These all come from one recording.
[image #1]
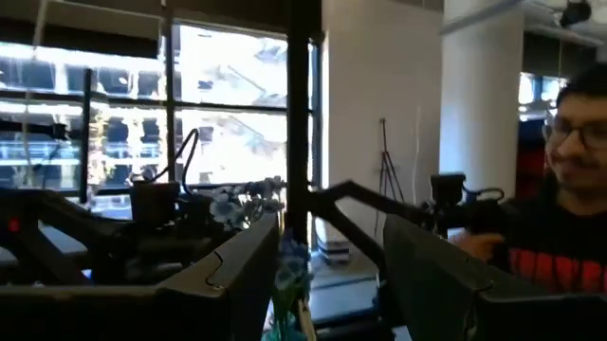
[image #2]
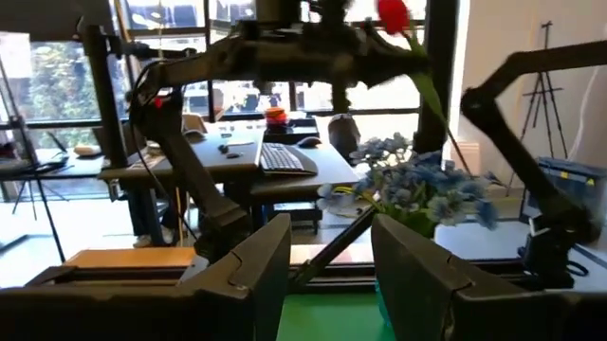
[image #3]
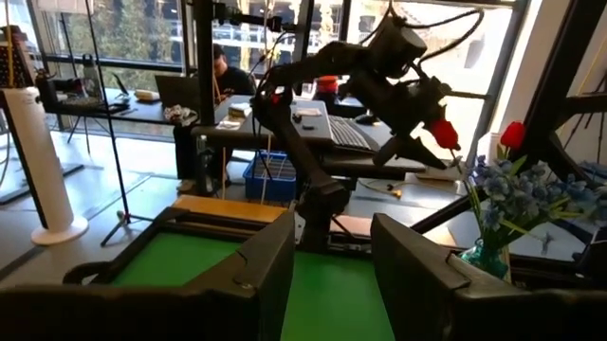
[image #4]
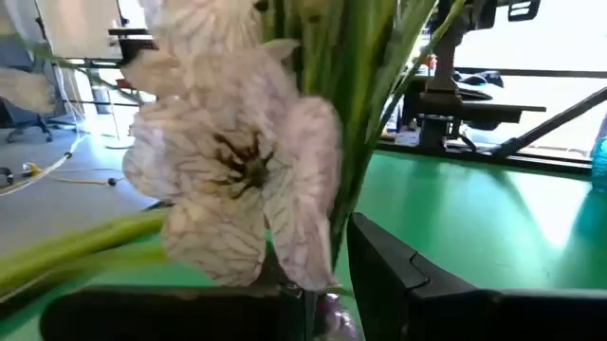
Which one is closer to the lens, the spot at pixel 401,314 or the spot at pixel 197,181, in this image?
The spot at pixel 401,314, it seems.
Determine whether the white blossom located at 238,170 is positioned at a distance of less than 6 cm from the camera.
no
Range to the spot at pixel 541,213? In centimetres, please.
Approximately 48 cm.
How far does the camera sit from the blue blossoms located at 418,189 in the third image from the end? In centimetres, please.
About 36 cm.
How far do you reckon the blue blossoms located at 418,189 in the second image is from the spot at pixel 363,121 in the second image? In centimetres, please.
The distance is about 307 cm.
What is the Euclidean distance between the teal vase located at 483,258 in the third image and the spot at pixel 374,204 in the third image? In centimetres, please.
Looks like 216 cm.
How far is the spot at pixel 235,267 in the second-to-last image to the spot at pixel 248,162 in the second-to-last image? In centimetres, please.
Somewhere around 281 cm.
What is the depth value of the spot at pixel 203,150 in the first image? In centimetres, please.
Depth: 332 cm.
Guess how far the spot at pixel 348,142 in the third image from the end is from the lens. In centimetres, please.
304 cm or so.
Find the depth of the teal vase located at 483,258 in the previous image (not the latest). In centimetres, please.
The teal vase located at 483,258 in the previous image (not the latest) sits about 54 cm away.
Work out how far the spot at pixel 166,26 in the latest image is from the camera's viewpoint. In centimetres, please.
Maybe 8 cm.
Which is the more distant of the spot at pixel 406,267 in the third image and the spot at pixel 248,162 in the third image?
The spot at pixel 248,162 in the third image.
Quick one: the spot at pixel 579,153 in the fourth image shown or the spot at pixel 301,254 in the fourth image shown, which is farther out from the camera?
the spot at pixel 579,153 in the fourth image shown
